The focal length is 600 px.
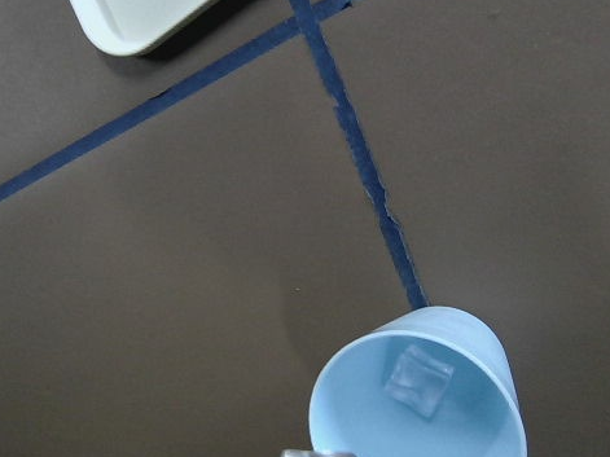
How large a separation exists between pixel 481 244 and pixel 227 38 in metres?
0.168

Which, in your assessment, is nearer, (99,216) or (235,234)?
(235,234)

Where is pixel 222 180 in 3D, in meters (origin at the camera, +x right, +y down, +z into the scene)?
(-0.046, -0.026, 0.327)

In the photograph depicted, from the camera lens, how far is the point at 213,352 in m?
0.343

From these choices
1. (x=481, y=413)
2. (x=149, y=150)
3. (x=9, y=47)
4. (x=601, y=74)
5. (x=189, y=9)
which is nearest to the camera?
(x=601, y=74)

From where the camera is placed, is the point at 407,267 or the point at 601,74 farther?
the point at 407,267

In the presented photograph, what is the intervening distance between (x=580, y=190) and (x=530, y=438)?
4.58 inches

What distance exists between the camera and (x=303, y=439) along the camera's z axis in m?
0.328

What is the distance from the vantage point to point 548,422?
0.926 feet

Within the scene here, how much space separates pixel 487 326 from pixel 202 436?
0.177 m

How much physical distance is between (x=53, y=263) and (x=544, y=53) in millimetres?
306

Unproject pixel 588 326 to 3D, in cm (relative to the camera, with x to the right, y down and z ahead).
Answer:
(12.4, 4.3, 27.1)

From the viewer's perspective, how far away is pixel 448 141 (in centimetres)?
28.3

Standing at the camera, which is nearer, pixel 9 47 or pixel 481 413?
pixel 481 413

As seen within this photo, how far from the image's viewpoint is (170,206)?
342 mm

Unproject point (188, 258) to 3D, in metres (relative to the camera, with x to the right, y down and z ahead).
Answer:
(-0.067, 0.017, 0.341)

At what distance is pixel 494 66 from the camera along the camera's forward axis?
0.272 metres

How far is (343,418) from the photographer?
0.253 meters

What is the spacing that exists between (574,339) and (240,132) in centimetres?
19.0

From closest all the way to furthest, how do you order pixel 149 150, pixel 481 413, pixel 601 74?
1. pixel 601 74
2. pixel 481 413
3. pixel 149 150

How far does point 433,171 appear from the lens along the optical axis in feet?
0.941

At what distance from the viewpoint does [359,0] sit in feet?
0.949

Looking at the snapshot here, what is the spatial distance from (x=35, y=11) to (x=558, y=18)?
298 mm
